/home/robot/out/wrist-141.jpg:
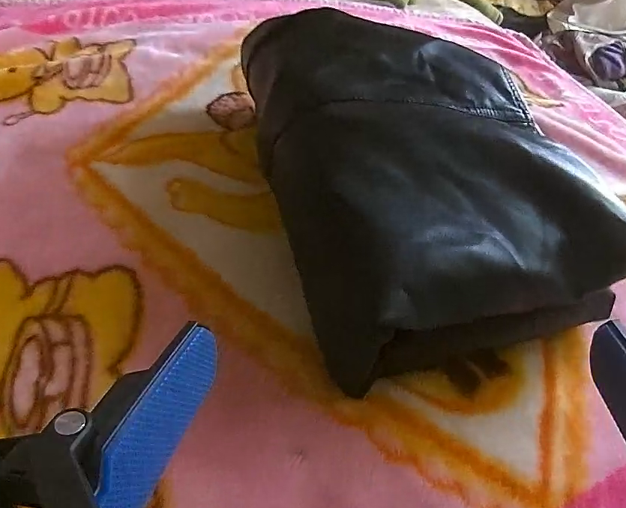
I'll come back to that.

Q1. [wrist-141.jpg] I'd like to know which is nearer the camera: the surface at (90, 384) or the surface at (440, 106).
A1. The surface at (90, 384).

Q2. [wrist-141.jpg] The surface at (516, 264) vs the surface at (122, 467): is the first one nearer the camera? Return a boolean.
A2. False

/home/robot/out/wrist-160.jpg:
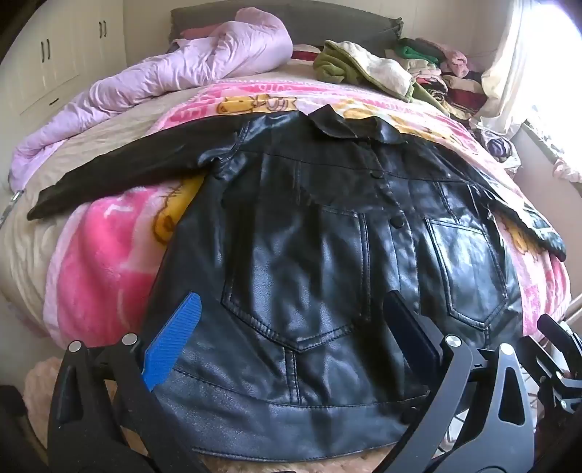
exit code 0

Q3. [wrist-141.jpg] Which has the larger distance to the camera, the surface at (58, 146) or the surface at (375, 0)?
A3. The surface at (375, 0).

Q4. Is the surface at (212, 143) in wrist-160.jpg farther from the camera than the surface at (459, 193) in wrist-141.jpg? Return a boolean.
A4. True

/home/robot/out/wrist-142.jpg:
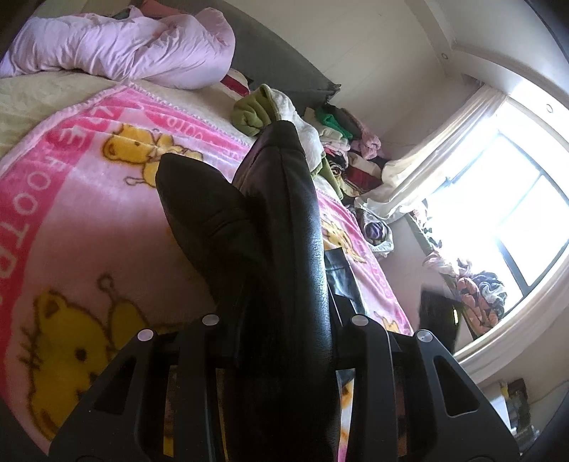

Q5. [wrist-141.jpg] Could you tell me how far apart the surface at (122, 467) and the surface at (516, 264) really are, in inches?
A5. About 8.2 inches.

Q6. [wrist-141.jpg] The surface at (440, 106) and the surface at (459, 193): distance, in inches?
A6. About 3.3 inches.

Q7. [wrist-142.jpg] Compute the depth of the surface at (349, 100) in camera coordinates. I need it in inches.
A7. About 81.3 inches.

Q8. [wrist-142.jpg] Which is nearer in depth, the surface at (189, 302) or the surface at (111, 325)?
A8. The surface at (111, 325).

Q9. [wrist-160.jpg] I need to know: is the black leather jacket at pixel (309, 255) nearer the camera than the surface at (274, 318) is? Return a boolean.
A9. False

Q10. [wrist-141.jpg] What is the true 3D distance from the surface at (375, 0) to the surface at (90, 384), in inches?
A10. About 35.7 inches.

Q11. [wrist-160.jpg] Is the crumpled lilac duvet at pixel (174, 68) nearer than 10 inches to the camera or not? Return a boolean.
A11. False

